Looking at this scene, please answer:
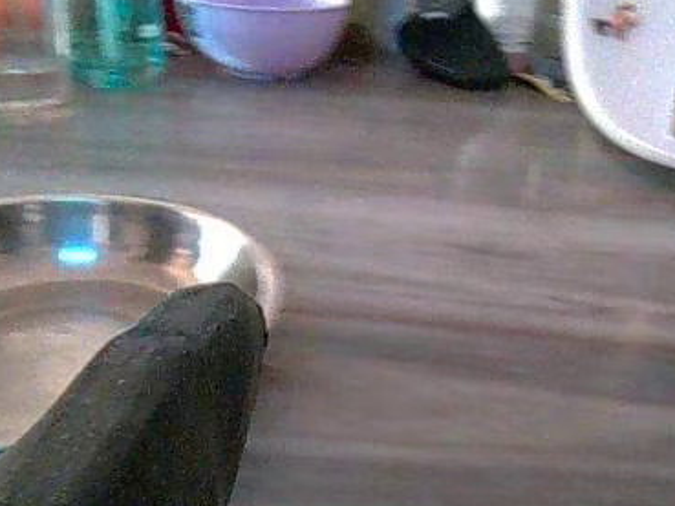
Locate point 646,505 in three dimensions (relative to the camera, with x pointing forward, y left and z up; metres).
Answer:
(0.176, -0.078, -0.064)

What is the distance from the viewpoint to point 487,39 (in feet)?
2.023

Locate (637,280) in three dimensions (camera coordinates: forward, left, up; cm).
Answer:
(28.8, -12.1, -1.1)

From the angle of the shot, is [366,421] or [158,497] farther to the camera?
[366,421]

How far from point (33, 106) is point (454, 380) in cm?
37.0

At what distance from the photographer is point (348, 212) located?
1.138 ft

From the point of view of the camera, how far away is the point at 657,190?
37.2 cm

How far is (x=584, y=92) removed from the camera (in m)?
0.436

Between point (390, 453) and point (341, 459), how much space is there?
0.013 metres

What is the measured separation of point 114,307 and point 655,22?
1.171ft

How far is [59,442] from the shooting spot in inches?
2.63

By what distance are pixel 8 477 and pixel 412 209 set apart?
0.297 metres

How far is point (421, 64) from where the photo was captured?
0.595 meters

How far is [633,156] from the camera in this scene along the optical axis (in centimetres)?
41.6

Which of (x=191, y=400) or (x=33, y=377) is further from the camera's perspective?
(x=33, y=377)

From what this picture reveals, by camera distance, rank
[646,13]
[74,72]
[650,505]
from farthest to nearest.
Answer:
[74,72]
[646,13]
[650,505]

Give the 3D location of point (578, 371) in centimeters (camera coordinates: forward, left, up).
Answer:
(22.9, -7.7, -3.8)

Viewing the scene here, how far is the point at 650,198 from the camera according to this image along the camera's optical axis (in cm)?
36.4

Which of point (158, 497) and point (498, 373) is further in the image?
point (498, 373)

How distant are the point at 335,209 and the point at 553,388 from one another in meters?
0.159

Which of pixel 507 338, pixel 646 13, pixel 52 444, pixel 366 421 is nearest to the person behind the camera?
pixel 52 444

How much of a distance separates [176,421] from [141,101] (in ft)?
1.526

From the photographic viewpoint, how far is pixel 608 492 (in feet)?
0.592
